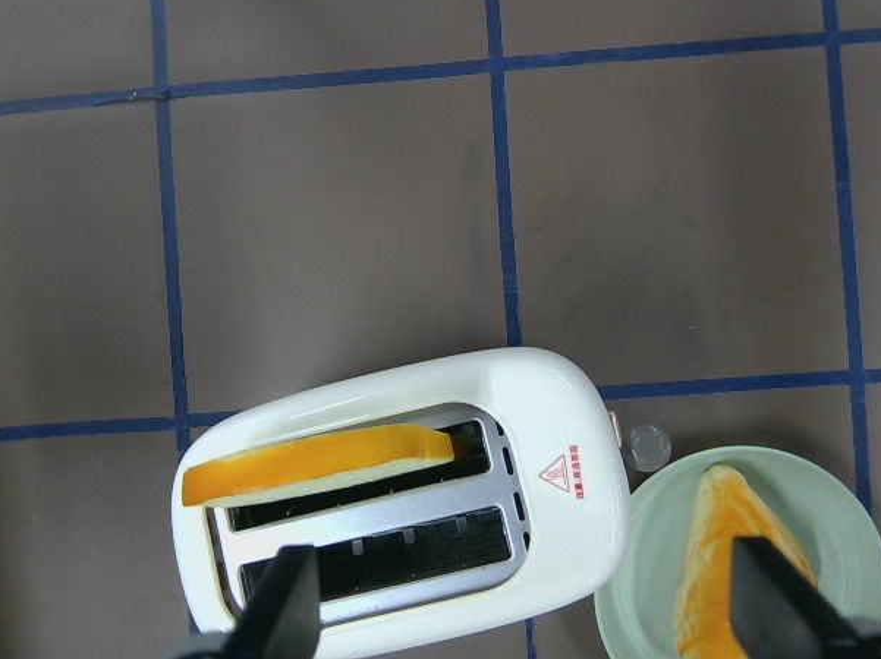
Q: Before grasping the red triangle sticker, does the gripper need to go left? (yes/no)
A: no
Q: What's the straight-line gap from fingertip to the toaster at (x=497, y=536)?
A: about 18.6 centimetres
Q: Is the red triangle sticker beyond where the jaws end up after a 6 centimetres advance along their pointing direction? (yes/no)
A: yes
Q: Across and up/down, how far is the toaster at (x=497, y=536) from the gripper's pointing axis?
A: right by 0.1 centimetres, down by 7.1 centimetres
